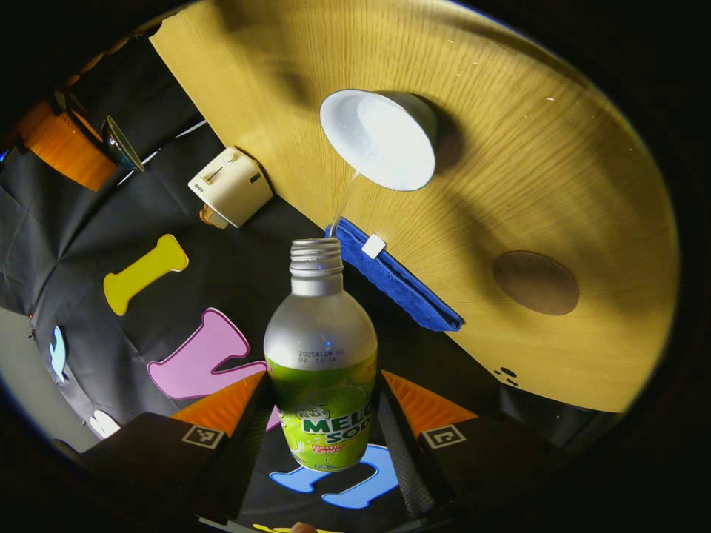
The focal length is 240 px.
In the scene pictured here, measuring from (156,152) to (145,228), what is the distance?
238 millimetres

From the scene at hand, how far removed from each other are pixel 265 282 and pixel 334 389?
39.5 centimetres

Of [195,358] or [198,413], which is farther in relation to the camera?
[195,358]

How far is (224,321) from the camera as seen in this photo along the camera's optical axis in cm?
40.5

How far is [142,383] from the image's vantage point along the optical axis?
0.32 m

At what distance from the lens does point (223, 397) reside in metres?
0.09

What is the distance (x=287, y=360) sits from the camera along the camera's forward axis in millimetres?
94

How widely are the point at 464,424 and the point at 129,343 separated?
2.162 feet

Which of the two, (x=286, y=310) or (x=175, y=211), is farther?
(x=175, y=211)

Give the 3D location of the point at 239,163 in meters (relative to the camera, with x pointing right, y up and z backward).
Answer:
(-0.220, 0.233, -0.385)

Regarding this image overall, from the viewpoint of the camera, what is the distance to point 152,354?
0.35 meters

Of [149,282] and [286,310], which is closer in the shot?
[286,310]

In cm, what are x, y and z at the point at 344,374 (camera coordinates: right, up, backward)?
(-0.4, -5.4, -9.5)

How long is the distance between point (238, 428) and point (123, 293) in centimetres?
61.7

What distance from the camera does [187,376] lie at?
0.35 meters

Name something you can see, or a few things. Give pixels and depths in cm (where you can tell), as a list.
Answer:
- round brown coaster (535, 281)
- silver bottle (321, 348): 9.4 cm
- thin water stream (348, 195)
- white teacup (378, 139)

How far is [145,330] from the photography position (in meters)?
0.37

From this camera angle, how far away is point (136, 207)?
40.7 centimetres
